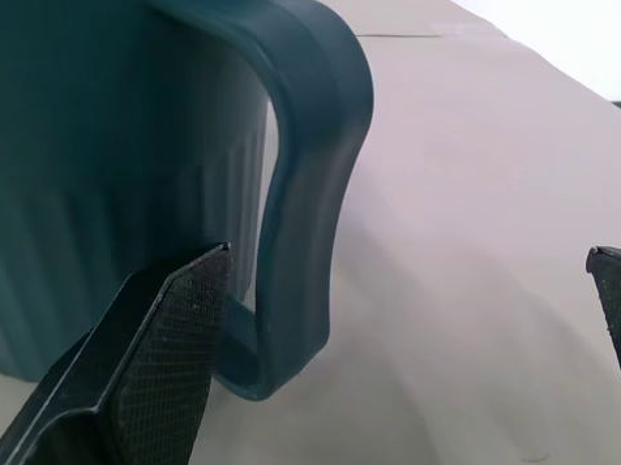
Measured point to point, the surface at column 450, row 392 and the surface at column 407, row 305 are 2.9 centimeters apart.
The range from the camera to the surface at column 450, row 392 is 12.3 centimeters.
The z-distance from the camera to the surface at column 407, row 305 is 14.4 centimeters.
The distance from the camera to the surface at column 339, row 132 is 7.5 centimeters.
The surface at column 234, row 190 appears at a camera distance of 10.6 centimeters.
Taking depth into account, the surface at column 339, row 132 and the surface at column 487, row 343 are 8.7 centimeters apart.
